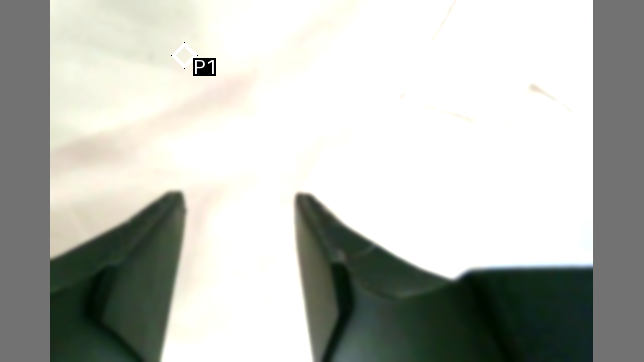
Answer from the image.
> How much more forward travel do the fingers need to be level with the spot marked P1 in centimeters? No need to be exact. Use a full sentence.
Only counting the approach direction, the spot marked P1 is forward of the fingertip plane by 8 cm.
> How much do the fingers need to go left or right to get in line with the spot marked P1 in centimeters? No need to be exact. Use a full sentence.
The horizontal offset in the image from the tool tip to the spot marked P1 is 3 cm to the left.
